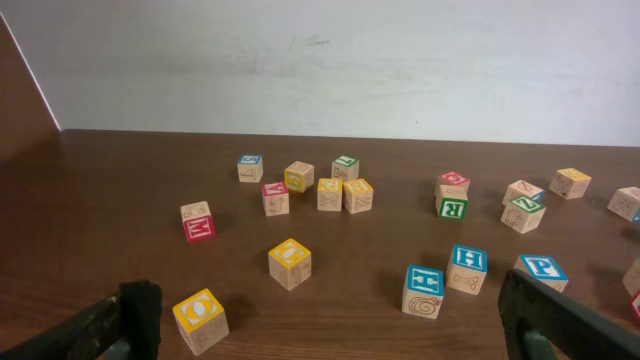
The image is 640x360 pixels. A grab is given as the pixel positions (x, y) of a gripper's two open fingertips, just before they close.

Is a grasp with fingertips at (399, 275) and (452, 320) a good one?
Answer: Yes

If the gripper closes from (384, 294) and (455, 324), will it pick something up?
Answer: Yes

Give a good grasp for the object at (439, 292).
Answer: [[391, 291], [451, 305]]

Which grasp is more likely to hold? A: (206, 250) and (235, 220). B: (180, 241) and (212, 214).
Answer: B

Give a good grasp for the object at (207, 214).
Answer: [[175, 232], [221, 221]]

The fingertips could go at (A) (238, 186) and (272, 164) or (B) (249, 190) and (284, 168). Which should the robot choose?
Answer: A

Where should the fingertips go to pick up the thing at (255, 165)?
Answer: [[236, 174], [266, 175]]

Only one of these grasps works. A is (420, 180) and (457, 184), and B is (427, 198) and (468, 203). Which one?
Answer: B

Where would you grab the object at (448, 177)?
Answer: [[427, 196], [471, 202]]

